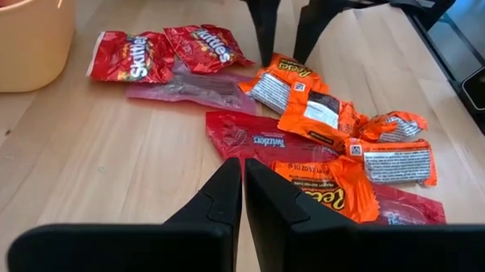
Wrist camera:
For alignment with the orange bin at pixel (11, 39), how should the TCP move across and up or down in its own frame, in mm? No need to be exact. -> left 143, up 48
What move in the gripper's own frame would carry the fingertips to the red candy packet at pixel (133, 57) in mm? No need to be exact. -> left 89, up 29, forward 151
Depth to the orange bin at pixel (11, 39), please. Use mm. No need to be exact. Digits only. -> 170
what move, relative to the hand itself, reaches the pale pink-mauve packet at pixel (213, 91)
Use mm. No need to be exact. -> left 17, up 0, forward 143
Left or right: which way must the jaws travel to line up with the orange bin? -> left
